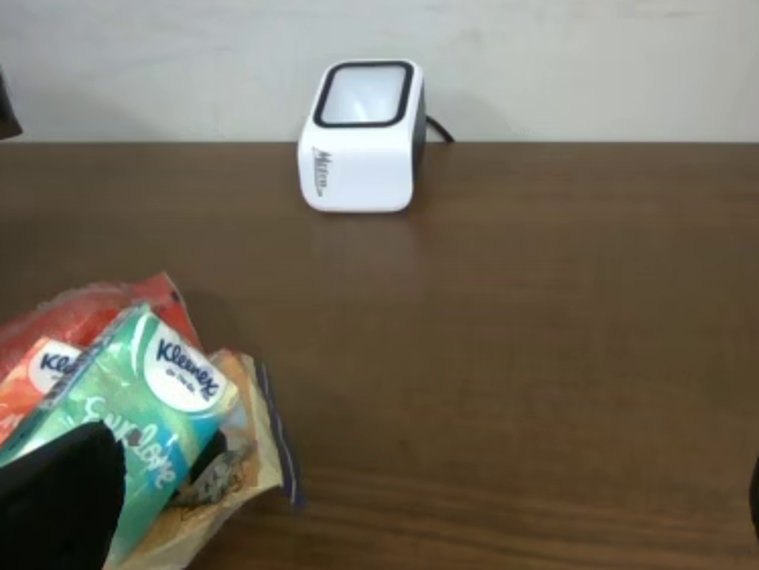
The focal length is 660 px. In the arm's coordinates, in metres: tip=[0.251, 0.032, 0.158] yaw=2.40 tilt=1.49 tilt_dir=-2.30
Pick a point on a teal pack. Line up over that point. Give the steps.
Teal pack: at (145, 386)
Spot straight below the gripper: below the picture
Gap right in the picture ≈ -0.111 m
Gap up in the picture ≈ 0.109 m
Picture right, in the arm's axes = (cos(yaw), sin(yaw)) = (cos(2.40), sin(2.40)) = (-0.737, 0.675)
Picture up, in the arm's axes = (-sin(yaw), cos(yaw)) = (-0.675, -0.737)
Move = gap right × picture right + gap up × picture up = -0.111 × (-0.737, 0.675) + 0.109 × (-0.675, -0.737) = (0.008, -0.155) m
Target = tip + move = (0.251, 0.032) + (0.008, -0.155) = (0.259, -0.123) m
Length of the move = √(0.008² + (-0.155)²) = 0.155 m
Lined up before moving (within 0.02 m)? 0.155 ≥ 0.02, so no
